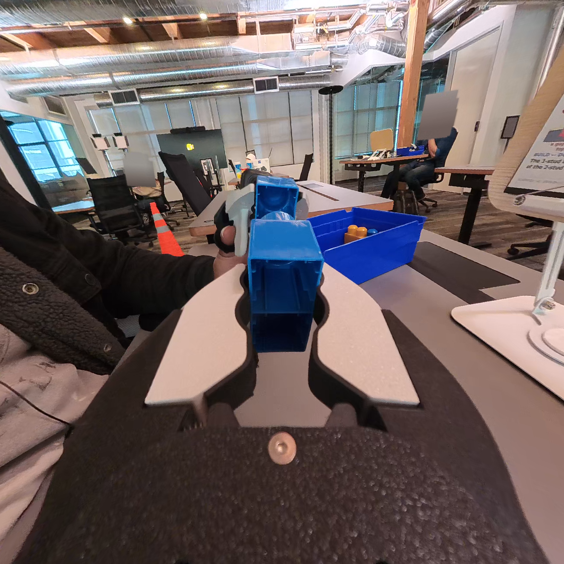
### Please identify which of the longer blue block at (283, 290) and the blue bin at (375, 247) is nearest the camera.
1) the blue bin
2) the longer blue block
2) the longer blue block

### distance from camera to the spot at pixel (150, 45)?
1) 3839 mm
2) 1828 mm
1) 3839 mm

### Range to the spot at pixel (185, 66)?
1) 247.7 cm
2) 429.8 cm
2) 429.8 cm

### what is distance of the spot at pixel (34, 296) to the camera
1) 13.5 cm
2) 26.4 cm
2) 26.4 cm

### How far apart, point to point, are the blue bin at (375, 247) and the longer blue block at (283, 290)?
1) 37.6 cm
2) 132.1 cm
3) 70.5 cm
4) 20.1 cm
1) 37.6 cm

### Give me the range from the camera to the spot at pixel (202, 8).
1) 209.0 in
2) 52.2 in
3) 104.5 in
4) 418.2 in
3) 104.5 in

